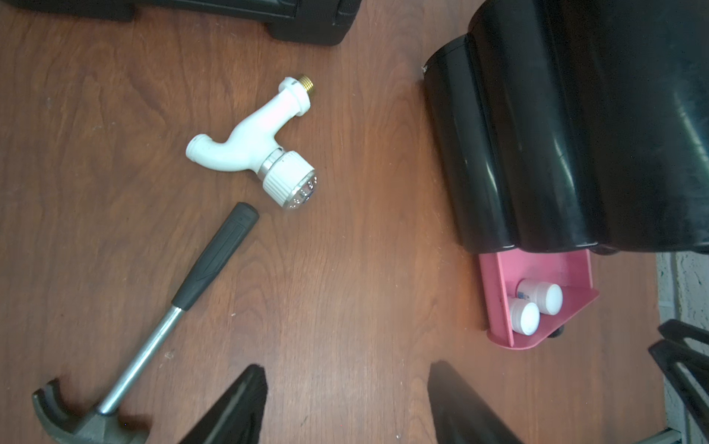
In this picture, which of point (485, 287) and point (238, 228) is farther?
point (485, 287)

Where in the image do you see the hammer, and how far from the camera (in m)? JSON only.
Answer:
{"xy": [215, 258], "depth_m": 0.175}

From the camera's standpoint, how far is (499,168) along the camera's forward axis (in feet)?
0.74

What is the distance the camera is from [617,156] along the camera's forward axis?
15.6 centimetres

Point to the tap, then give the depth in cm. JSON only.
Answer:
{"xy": [253, 146], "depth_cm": 18.0}

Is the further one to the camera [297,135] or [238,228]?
[297,135]

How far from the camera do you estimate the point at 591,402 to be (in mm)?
372

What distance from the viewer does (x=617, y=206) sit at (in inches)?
6.35

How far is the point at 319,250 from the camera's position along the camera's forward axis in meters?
0.22

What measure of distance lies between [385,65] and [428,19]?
95 mm

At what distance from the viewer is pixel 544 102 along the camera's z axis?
18.7cm

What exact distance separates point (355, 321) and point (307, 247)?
7.7cm

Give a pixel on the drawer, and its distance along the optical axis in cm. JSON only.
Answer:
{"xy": [501, 292], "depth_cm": 26.0}

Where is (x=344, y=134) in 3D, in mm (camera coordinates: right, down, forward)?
(-10, -77, 240)

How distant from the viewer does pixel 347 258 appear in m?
0.23

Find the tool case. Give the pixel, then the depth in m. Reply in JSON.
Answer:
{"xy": [307, 20], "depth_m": 0.199}

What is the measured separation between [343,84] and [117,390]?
27.5 cm

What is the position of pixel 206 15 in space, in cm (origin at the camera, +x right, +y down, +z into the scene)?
(-11.6, -15.1, 19.7)

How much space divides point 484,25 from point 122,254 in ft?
1.02

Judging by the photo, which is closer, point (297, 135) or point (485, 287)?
point (297, 135)

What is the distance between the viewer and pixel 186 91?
18.6 centimetres
